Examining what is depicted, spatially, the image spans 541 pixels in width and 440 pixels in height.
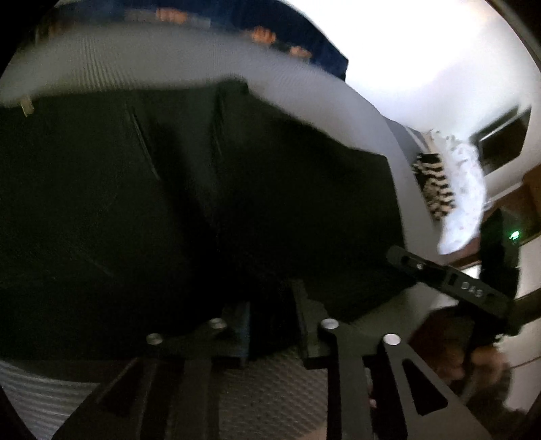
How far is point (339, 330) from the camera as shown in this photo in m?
0.072

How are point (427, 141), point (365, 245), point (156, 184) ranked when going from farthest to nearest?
point (427, 141), point (365, 245), point (156, 184)

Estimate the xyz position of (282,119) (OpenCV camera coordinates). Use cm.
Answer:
(1.2, -11.1, 19.1)

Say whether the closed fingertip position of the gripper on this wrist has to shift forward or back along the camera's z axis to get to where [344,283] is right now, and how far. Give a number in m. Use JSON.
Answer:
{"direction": "forward", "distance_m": 0.048}

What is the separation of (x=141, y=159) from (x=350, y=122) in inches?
15.05

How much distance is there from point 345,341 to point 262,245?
0.301 ft

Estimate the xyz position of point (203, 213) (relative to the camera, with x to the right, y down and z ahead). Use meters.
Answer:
(-0.044, -0.010, 0.132)

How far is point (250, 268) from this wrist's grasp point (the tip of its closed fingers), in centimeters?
1.7

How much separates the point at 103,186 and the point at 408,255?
26.4cm

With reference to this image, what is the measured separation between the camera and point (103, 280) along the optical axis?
0.292 feet

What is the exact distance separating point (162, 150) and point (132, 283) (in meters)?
0.092

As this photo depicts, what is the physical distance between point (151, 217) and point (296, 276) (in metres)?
0.108

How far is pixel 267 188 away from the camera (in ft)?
0.525

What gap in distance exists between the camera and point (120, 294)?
0.093 m

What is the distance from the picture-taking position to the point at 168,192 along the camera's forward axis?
0.123 m

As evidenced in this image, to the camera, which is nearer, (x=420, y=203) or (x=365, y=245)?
(x=365, y=245)

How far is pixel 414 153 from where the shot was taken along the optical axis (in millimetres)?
652

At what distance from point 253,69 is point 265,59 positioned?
7.0 cm

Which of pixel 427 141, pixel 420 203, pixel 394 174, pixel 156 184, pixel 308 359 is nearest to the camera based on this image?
pixel 308 359

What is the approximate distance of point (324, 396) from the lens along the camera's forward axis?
137mm

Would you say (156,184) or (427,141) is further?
(427,141)

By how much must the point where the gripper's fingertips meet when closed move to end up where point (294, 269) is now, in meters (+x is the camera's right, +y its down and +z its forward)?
(0.017, -0.005, 0.023)

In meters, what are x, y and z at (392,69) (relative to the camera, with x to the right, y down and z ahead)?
(0.382, -0.506, 0.432)

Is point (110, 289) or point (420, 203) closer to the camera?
point (110, 289)

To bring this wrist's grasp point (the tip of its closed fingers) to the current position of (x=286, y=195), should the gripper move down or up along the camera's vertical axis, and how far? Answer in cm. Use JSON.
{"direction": "up", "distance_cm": 6.2}

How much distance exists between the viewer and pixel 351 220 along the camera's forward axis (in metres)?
0.207

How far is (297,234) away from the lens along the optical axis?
164 mm
